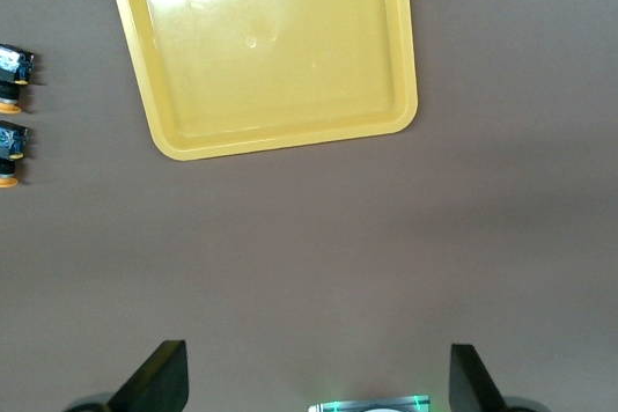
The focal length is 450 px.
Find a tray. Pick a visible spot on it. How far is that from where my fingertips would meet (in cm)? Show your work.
Where the fingertips would meet: at (322, 352), depth ≈ 16.4 cm
Tray: at (265, 19), depth ≈ 54.6 cm
Ahead = object depth − fingertip depth = 54.6 − 16.4 = 38.2 cm
Right of the fingertips ≈ -9.5 cm
Down from the fingertips ≈ -26.8 cm
Straight-line distance = √(ahead² + right² + down²) = √(38.2² + (-9.5)² + (-26.8)²) = 47.6 cm
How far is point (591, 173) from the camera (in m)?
0.619
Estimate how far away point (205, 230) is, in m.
0.625
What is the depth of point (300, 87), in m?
0.572
